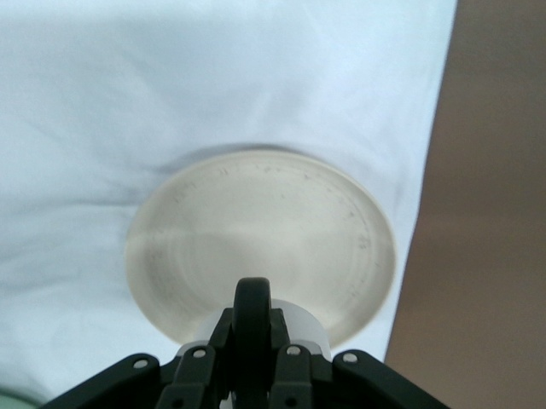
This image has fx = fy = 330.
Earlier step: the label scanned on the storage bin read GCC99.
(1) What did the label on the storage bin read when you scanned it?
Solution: It read GCC99.
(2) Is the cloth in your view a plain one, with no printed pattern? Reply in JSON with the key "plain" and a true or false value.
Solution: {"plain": true}
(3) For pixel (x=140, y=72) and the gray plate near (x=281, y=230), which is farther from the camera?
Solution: the gray plate near (x=281, y=230)
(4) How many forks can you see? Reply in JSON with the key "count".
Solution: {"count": 0}
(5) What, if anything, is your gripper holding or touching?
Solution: There is a rounded white object right at my gripper, but I can't tell for sure whether I'm holding it.
